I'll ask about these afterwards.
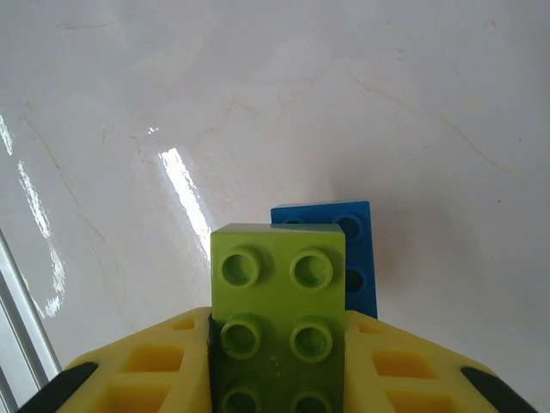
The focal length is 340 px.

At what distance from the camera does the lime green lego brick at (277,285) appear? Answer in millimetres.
75 mm
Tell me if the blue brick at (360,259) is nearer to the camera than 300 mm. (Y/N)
Y
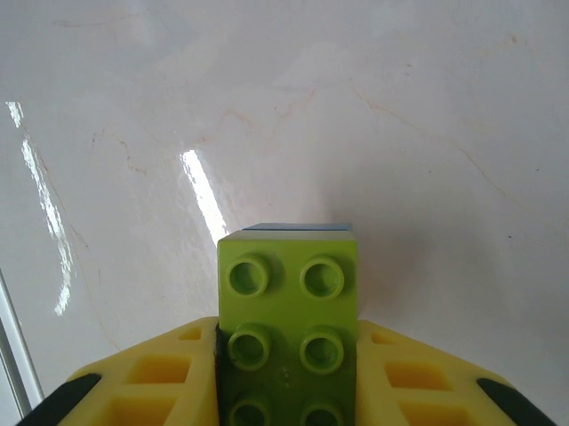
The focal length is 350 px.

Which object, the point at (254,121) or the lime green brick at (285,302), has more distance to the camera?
the point at (254,121)
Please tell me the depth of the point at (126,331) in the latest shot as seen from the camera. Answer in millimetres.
182 mm
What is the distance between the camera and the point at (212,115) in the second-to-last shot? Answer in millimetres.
169 mm
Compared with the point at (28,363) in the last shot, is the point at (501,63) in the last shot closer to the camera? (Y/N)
Y
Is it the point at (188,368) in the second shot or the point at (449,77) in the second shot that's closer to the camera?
the point at (188,368) in the second shot
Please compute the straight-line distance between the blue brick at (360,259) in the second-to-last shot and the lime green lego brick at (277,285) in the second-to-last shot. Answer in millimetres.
44 mm
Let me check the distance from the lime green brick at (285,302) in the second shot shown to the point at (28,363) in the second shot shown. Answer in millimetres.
205 mm
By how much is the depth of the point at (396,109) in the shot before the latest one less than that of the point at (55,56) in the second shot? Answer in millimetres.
29 mm
